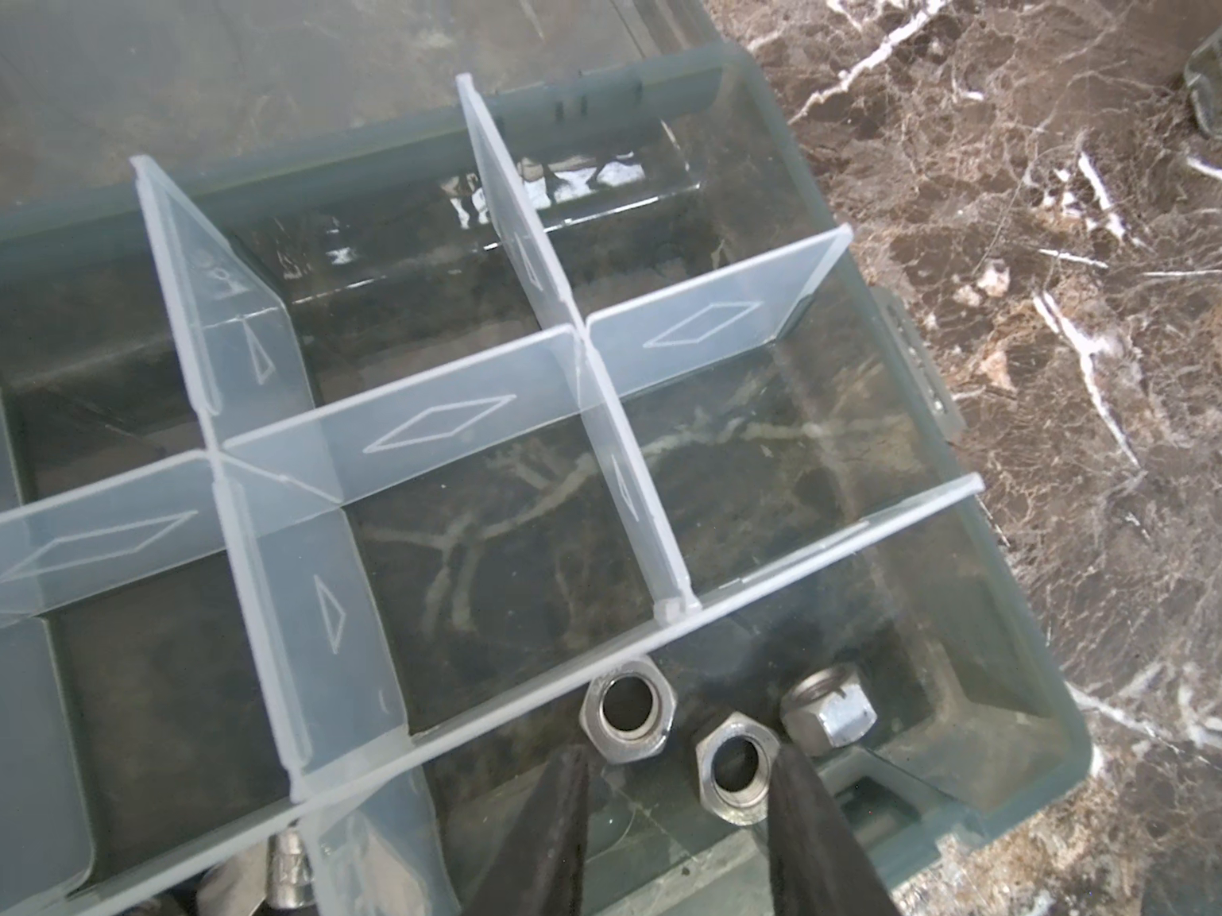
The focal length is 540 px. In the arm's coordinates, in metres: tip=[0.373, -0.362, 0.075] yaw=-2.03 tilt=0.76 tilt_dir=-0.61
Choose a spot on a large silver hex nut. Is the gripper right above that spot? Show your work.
Large silver hex nut: at (632, 700)
Going straight down, the gripper lands at: (647, 739)
Offset right in the image ≈ -0.003 m
Offset up in the image ≈ 0.009 m
Image right, in the arm's axes = (cos(yaw), sin(yaw)) = (cos(-2.03), sin(-2.03)) = (-0.443, -0.896)
Image up, in the arm's axes = (-sin(yaw), cos(yaw)) = (0.896, -0.443)
Move = offset right × image right + offset up × image up = -0.003 × (-0.443, -0.896) + 0.009 × (0.896, -0.443) = (0.009, -0.001) m
Target = tip + move = (0.373, -0.362) + (0.009, -0.001) = (0.382, -0.363) m
Length of the move = √(0.009² + (-0.001)²) = 0.009 m
Lined up (within 0.02 m)? 0.009 < 0.02, so yes
